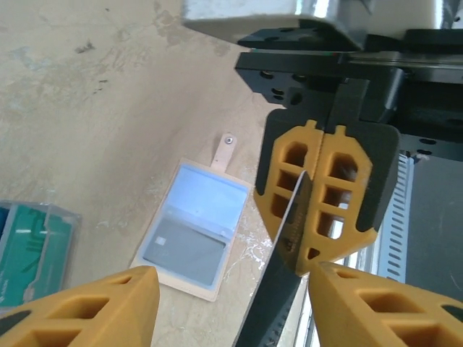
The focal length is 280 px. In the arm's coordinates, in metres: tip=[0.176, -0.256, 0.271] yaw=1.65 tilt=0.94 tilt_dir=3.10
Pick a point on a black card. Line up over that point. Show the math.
Black card: at (278, 289)
Where the gripper would land: (192, 302)
Offset right in the picture ≈ 0.021 m
Offset up in the picture ≈ -0.003 m
Picture right, in the arm's axes = (cos(yaw), sin(yaw)) = (cos(1.65), sin(1.65)) = (-0.079, 0.997)
Picture up, in the arm's axes = (-sin(yaw), cos(yaw)) = (-0.997, -0.079)
Move = offset right × picture right + offset up × picture up = 0.021 × (-0.079, 0.997) + (-0.003) × (-0.997, -0.079) = (0.001, 0.021) m
Goal = tip + move = (0.176, -0.256) + (0.001, 0.021) = (0.177, -0.235) m
Length of the move = √(0.001² + 0.021²) = 0.021 m
Lined up to begin with (within 0.02 m)? 0.021 ≥ 0.02, so no
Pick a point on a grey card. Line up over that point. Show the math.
Grey card: at (184, 253)
Where the gripper would land: (192, 302)
Offset right in the picture ≈ -0.013 m
Offset up in the picture ≈ 0.053 m
Picture right, in the arm's axes = (cos(yaw), sin(yaw)) = (cos(1.65), sin(1.65)) = (-0.079, 0.997)
Picture up, in the arm's axes = (-sin(yaw), cos(yaw)) = (-0.997, -0.079)
Move = offset right × picture right + offset up × picture up = -0.013 × (-0.079, 0.997) + 0.053 × (-0.997, -0.079) = (-0.052, -0.017) m
Goal = tip + move = (0.176, -0.256) + (-0.052, -0.017) = (0.124, -0.273) m
Length of the move = √((-0.052)² + (-0.017)²) = 0.055 m
Lined up to begin with (within 0.02 m)? 0.055 ≥ 0.02, so no
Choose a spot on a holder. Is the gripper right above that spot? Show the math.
Holder: at (192, 228)
Where the gripper would land: (192, 302)
Offset right in the picture ≈ -0.006 m
Offset up in the picture ≈ 0.085 m
Picture right, in the arm's axes = (cos(yaw), sin(yaw)) = (cos(1.65), sin(1.65)) = (-0.079, 0.997)
Picture up, in the arm's axes = (-sin(yaw), cos(yaw)) = (-0.997, -0.079)
Move = offset right × picture right + offset up × picture up = -0.006 × (-0.079, 0.997) + 0.085 × (-0.997, -0.079) = (-0.084, -0.013) m
Goal = tip + move = (0.176, -0.256) + (-0.084, -0.013) = (0.092, -0.269) m
Length of the move = √((-0.084)² + (-0.013)²) = 0.085 m
Lined up (within 0.02 m)? 0.085 ≥ 0.02, so no
